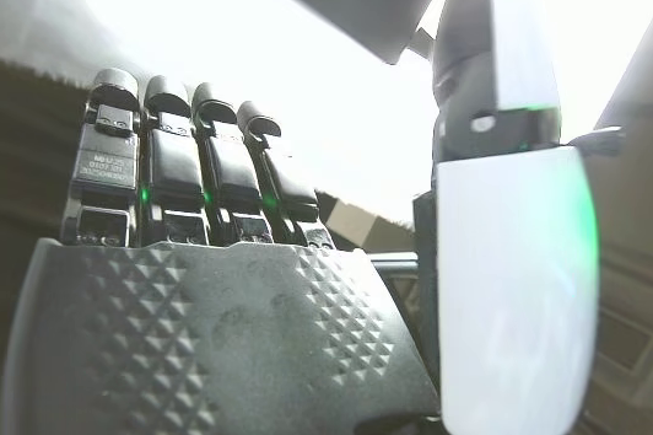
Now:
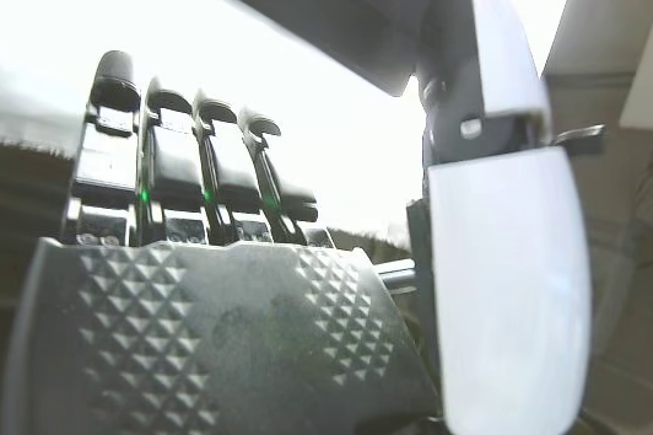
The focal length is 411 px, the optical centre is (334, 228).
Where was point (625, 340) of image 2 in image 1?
out of view
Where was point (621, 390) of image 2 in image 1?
out of view
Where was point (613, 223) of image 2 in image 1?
out of view
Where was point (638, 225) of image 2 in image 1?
out of view
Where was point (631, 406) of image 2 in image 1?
out of view
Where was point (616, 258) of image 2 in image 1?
out of view
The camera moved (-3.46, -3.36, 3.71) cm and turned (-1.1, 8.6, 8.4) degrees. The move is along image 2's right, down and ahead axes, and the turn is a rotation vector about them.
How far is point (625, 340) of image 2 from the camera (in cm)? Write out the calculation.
In image 1: out of view, so can't triangulate
Depth ≈ 161.7 cm
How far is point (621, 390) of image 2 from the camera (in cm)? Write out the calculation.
In image 1: out of view, so can't triangulate
Depth ≈ 161.7 cm
